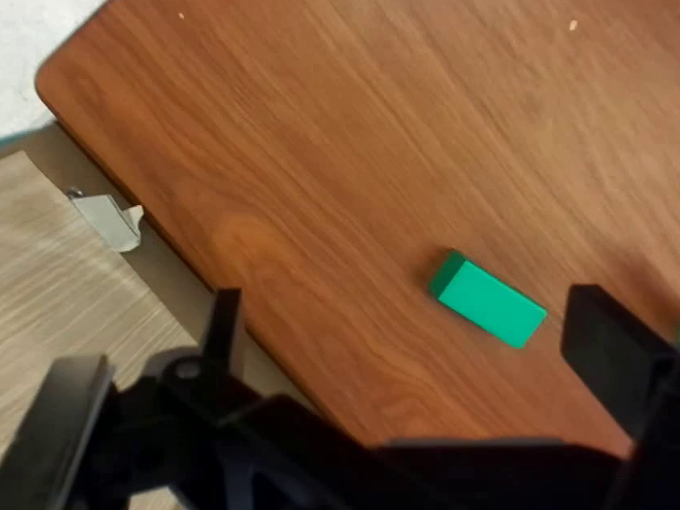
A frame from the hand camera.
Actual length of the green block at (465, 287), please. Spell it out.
Seven centimetres.
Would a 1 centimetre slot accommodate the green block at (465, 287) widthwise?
No.
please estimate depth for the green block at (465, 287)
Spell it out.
Thirty-seven centimetres.
